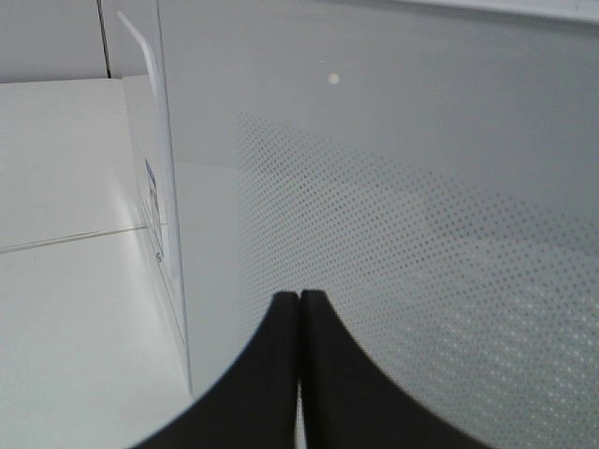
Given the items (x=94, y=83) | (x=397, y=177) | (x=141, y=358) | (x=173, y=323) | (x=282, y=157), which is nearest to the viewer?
(x=397, y=177)

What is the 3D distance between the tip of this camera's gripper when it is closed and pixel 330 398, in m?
0.049

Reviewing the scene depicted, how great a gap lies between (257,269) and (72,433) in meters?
0.171

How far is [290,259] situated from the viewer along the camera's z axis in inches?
7.44

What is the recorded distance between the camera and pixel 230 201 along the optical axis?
20.3 cm

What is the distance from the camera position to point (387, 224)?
0.498 ft

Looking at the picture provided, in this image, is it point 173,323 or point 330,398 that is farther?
point 173,323

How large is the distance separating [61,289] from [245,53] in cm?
31.0

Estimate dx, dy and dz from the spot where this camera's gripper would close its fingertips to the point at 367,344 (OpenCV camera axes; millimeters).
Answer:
(26, 22, 55)

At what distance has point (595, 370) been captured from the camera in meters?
0.122

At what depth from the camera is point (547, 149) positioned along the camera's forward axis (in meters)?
0.113

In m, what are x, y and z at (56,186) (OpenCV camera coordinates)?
(-0.281, -0.021, 0.543)

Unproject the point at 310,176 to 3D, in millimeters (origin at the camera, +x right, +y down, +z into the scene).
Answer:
(5, -10, 167)

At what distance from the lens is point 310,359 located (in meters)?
0.088

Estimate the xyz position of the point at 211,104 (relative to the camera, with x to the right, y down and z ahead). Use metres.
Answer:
(-0.035, -0.041, 0.189)

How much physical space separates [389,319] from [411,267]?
25mm

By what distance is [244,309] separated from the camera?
0.739 ft

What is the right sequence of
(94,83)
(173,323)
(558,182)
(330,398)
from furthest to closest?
1. (94,83)
2. (173,323)
3. (558,182)
4. (330,398)

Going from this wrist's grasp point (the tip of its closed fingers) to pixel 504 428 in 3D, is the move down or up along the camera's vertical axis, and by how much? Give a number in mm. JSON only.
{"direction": "down", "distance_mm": 40}

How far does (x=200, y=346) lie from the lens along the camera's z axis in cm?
26.2

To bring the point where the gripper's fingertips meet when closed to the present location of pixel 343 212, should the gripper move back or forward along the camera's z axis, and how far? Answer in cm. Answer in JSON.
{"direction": "forward", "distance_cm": 4.1}

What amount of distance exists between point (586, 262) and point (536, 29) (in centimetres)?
5.7

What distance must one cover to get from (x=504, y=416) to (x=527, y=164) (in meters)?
0.083

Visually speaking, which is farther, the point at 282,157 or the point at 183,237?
the point at 183,237

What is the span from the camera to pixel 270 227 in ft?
0.627

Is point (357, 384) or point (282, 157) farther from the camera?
point (282, 157)

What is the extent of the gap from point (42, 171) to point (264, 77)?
1.671ft
